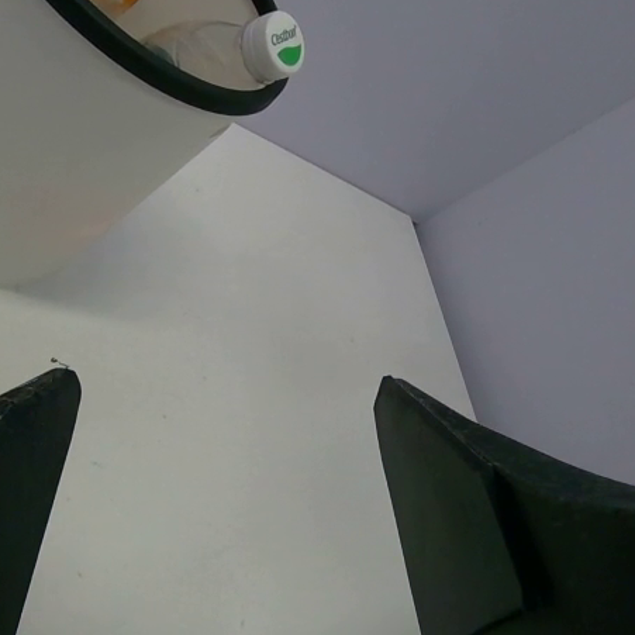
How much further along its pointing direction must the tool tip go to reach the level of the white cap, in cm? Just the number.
20.5
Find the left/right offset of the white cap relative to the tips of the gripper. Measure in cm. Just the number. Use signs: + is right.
1.7
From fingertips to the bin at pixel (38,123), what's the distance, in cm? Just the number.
19.8
